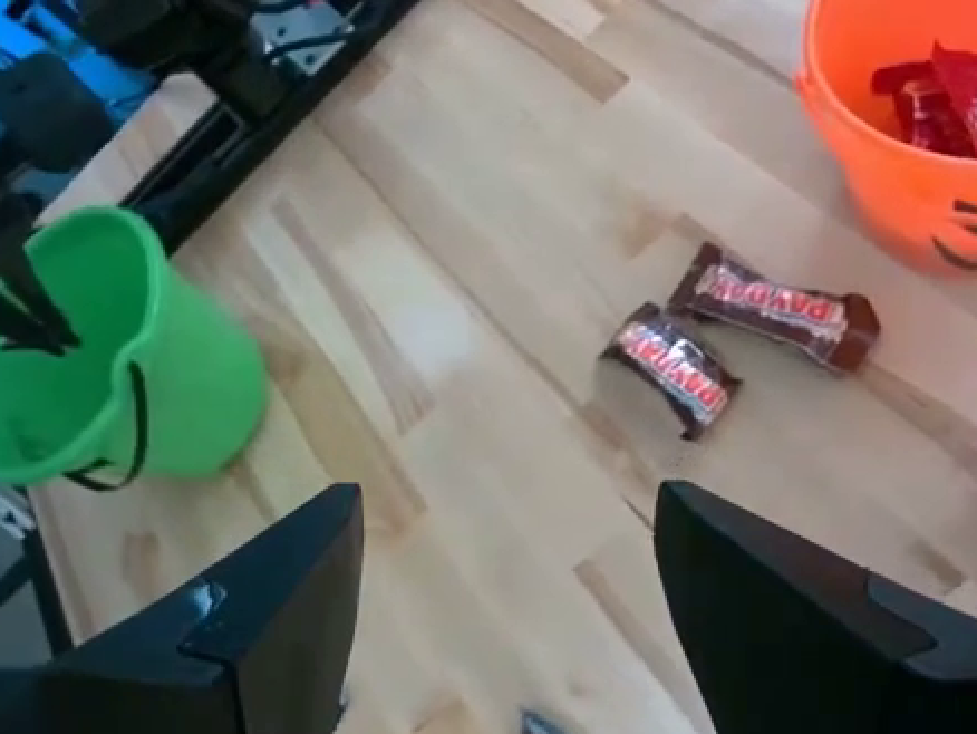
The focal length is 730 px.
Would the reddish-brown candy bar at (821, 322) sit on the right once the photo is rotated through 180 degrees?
no
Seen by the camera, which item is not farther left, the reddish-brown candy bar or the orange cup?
the orange cup
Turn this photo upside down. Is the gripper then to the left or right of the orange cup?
right
